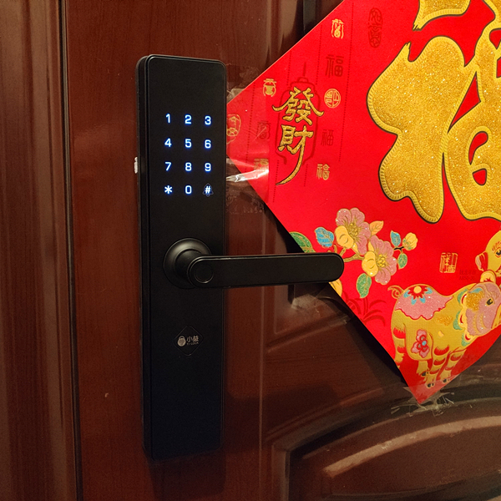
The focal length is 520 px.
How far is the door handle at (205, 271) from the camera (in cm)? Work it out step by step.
Endpoints: (207, 59), (215, 450)
Actual size ≈ 32.1 cm
Size in the image = √((215 - 207)² + (450 - 59)²) = 391 px
Depth = focal length · actual size / size in the image = 520 · 32.1 / 391 = 42.7 cm
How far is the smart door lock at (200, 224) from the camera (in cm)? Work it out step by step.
Endpoints: (202, 58), (212, 450)
Actual size ≈ 32.3 cm
Size in the image = √((212 - 202)² + (450 - 58)²) = 392 px
Depth = focal length · actual size / size in the image = 520 · 32.3 / 392 = 42.8 cm
